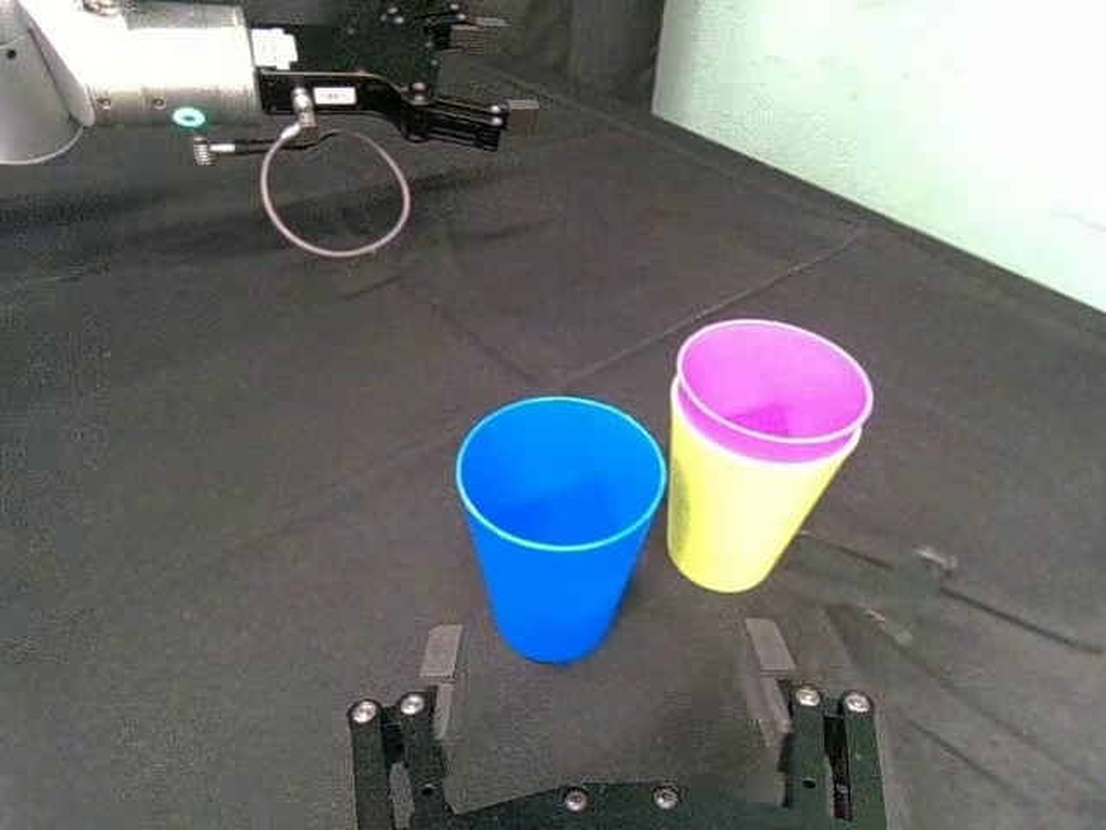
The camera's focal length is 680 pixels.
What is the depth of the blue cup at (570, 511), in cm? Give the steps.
Real size ≈ 8.8 cm
Edges: (540, 399), (604, 636)
Size in the image = √((604 - 540)² + (636 - 399)²) = 245 px
Depth = focal length × real size / size in the image = 680 × 8.8 / 245 = 24.4 cm
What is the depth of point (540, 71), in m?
0.766
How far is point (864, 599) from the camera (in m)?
0.273
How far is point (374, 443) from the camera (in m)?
0.328
